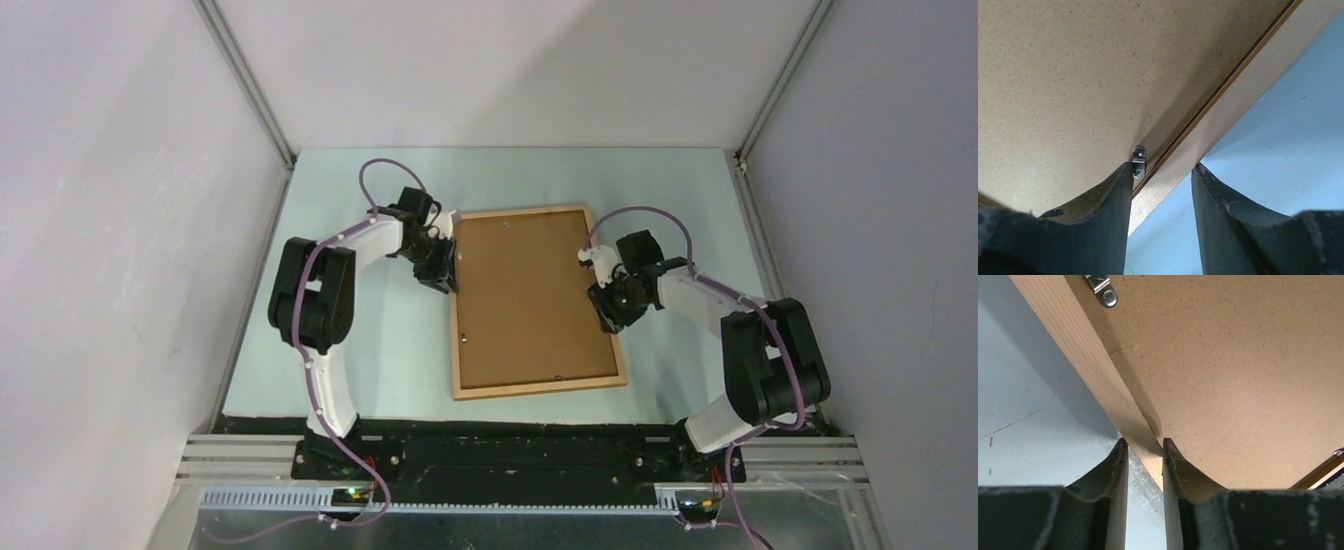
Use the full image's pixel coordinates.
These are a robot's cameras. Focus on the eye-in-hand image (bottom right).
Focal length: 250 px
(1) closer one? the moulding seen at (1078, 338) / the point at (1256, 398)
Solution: The moulding seen at (1078, 338)
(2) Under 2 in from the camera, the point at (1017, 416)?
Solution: No
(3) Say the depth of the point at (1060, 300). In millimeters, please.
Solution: 94 mm
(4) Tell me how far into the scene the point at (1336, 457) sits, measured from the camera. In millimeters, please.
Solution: 330 mm
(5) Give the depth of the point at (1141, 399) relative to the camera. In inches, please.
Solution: 5.6 in
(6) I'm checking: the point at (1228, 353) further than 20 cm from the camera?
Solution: No
